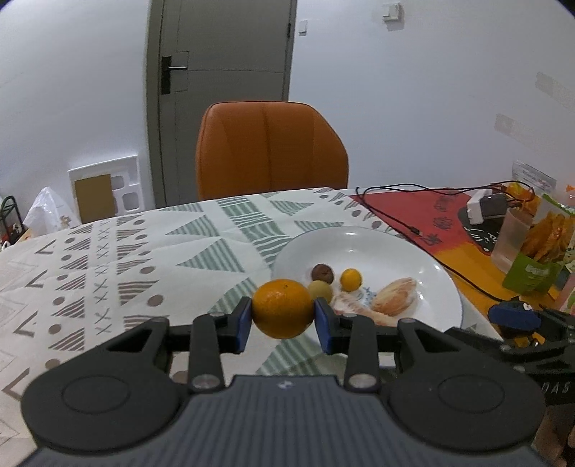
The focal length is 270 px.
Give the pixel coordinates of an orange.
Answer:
(282, 309)

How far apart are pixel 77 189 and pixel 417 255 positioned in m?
1.65

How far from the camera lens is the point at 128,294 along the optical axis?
24.6 centimetres

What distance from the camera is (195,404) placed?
0.162 ft

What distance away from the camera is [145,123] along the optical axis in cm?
125.9

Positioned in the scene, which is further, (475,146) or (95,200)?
(95,200)

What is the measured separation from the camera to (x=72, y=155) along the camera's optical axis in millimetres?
1120

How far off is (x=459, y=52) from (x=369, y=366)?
954mm

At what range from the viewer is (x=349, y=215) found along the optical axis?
1.415ft

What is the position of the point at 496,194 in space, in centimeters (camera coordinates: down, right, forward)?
(-10.3, 47.7, 45.5)

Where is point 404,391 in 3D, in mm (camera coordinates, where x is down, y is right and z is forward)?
(37, 29, 53)

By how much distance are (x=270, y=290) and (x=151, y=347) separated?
7.7 cm

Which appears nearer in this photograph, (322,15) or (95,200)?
(322,15)

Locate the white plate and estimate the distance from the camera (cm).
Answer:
(388,248), 32.1 cm

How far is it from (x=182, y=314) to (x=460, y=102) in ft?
2.98

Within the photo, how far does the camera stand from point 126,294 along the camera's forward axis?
24.5cm

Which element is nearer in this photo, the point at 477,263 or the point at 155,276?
the point at 155,276

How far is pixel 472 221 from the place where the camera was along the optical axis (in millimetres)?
487

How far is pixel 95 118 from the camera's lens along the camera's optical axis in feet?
3.59
